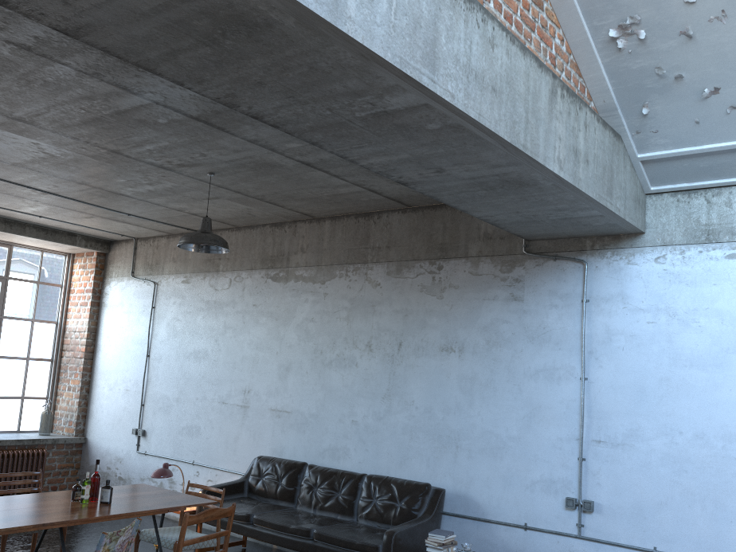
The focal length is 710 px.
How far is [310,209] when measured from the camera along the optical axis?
8.19 metres

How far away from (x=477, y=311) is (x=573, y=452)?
1.62m

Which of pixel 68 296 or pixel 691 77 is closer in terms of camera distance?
pixel 691 77

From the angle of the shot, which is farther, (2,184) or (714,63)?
(2,184)

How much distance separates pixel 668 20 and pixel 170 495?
212 inches

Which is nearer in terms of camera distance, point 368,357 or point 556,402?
point 556,402

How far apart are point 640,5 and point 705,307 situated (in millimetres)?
2495

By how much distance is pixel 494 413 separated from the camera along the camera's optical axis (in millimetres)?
6764

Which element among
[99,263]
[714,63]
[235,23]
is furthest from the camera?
[99,263]

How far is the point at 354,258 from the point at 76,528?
4665 millimetres

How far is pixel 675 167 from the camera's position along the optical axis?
19.2 feet

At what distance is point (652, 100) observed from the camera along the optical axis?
5.35 m

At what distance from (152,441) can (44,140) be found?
5.03m

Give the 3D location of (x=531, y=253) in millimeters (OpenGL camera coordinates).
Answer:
(1565, 213, -6752)

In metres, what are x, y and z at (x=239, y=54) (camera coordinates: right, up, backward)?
(-0.58, 1.00, -3.19)

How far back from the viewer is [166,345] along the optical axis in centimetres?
998

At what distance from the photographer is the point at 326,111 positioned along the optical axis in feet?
12.5

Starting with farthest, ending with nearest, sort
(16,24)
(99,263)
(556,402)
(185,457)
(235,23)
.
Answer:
(99,263) → (185,457) → (556,402) → (16,24) → (235,23)

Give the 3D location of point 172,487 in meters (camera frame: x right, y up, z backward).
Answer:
(-2.61, -2.82, -9.44)

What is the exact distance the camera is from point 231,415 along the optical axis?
8961mm

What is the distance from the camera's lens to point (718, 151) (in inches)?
219

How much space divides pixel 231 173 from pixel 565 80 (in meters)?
3.30

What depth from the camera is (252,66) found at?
3304 millimetres
